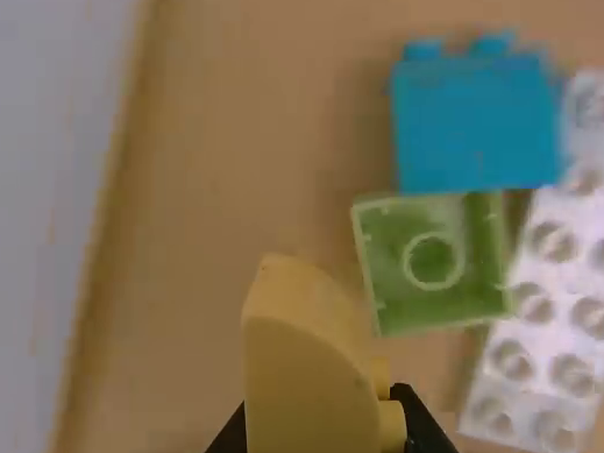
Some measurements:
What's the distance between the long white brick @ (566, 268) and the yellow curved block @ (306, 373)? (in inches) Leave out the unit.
3.1
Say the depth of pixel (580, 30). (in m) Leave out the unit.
0.109
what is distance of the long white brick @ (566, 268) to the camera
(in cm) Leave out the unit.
10.8
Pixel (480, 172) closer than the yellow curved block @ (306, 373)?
no
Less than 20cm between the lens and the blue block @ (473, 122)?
yes
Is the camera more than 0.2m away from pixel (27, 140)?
no
